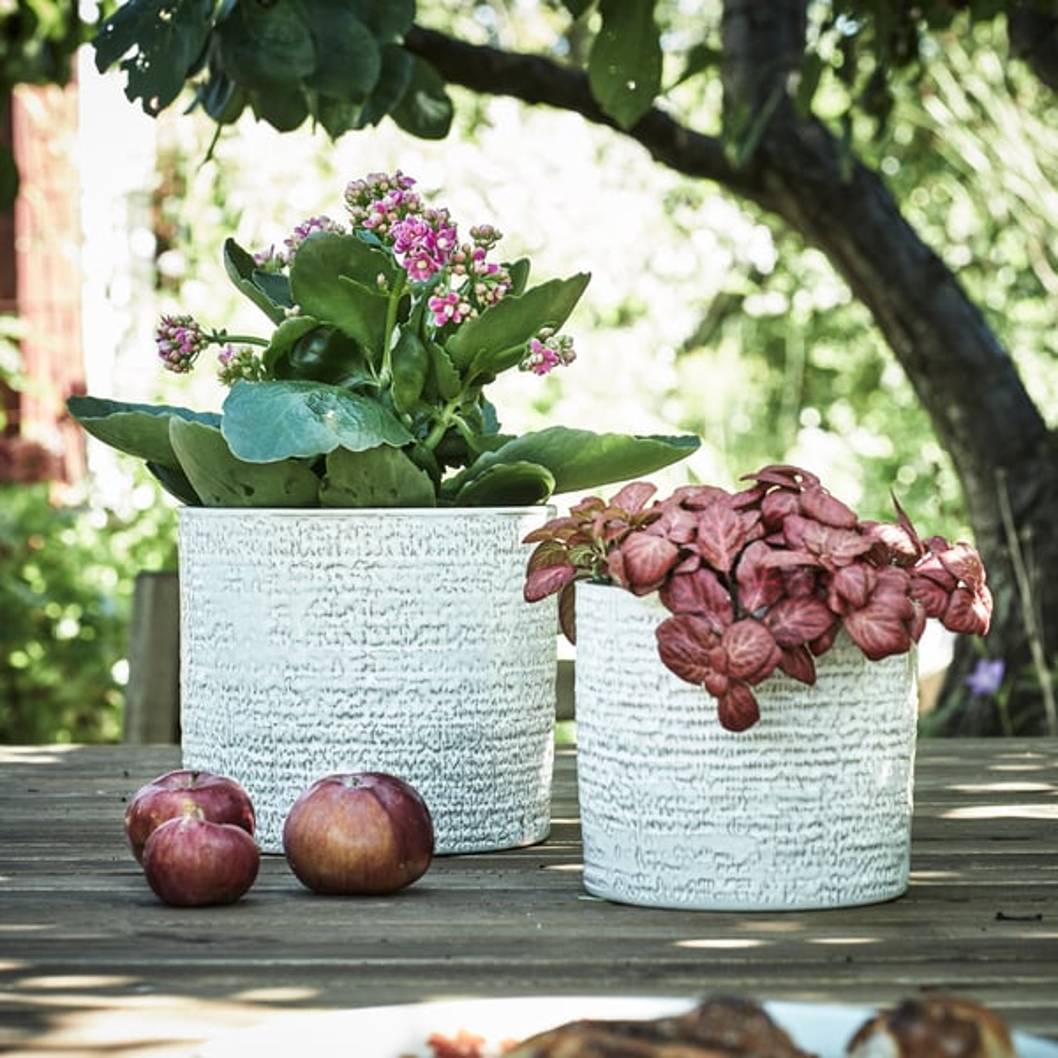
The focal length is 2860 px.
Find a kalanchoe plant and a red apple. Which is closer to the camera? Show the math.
Kalanchoe plant: at (376, 374), depth ≈ 146.3 cm
Red apple: at (358, 834), depth ≈ 130.9 cm
Depths: 130.9 < 146.3
Closer: red apple
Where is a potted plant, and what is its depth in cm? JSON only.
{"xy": [371, 517], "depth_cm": 142.8}
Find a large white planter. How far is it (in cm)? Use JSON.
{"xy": [371, 660], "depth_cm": 143.0}
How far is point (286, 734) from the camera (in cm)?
143.7
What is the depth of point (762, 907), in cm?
128.5
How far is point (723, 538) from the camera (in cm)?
127.0
